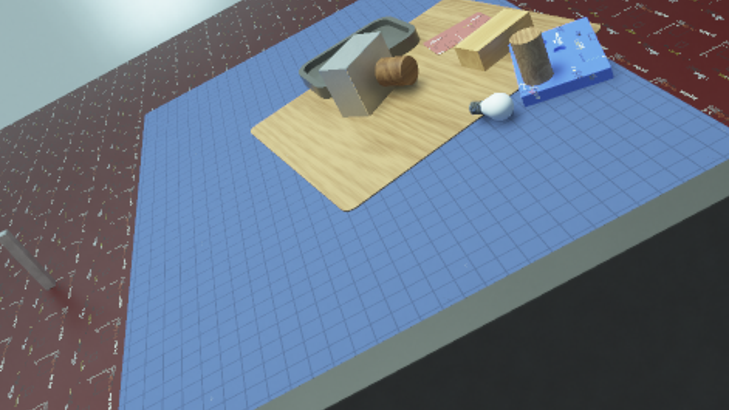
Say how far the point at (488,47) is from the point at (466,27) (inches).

5

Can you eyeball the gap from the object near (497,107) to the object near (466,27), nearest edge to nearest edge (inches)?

7

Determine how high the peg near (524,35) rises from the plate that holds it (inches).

2

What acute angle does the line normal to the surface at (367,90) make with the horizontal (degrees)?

0

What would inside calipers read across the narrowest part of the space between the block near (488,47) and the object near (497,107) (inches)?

3

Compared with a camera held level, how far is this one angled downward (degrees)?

33

